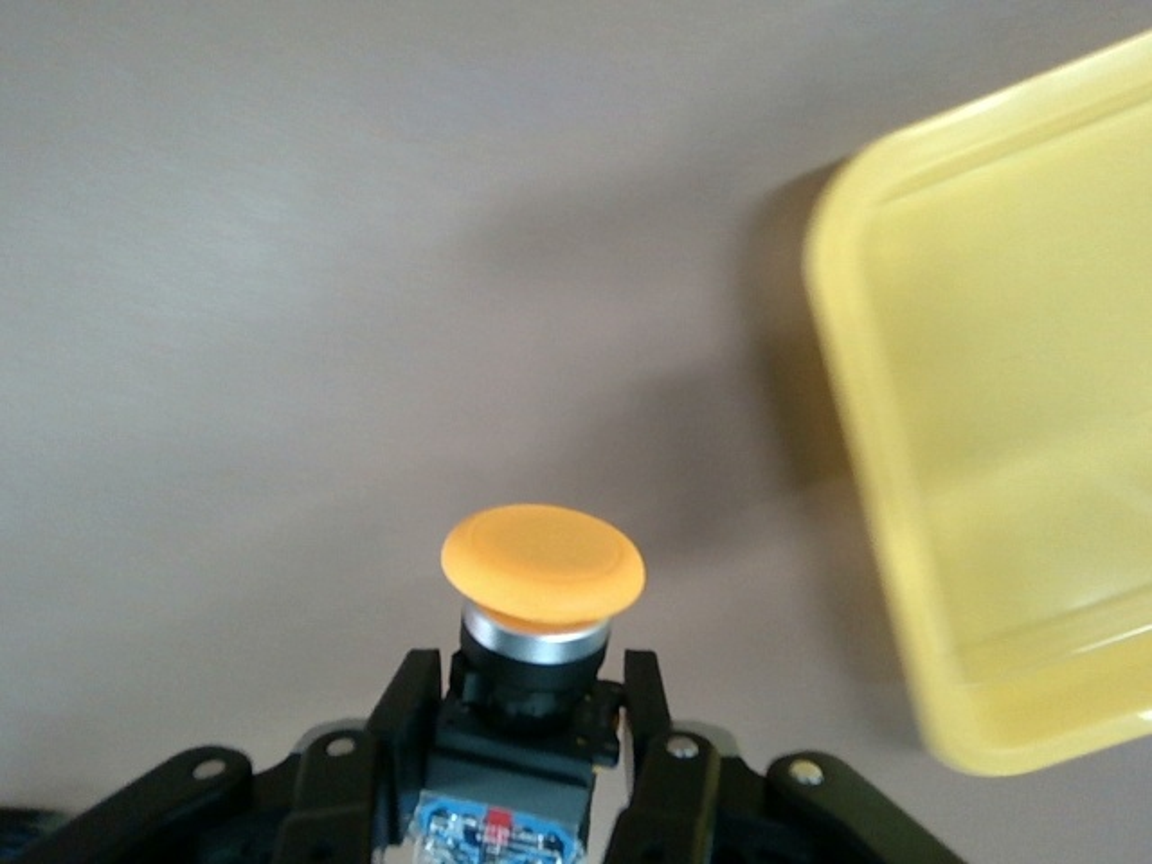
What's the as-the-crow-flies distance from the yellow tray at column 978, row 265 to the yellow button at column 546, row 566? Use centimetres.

About 21.2 centimetres.

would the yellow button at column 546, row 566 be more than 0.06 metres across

no

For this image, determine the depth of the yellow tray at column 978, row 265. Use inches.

Somewhere near 9.8 inches.

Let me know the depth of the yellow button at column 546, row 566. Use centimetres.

12.7 centimetres from the camera.

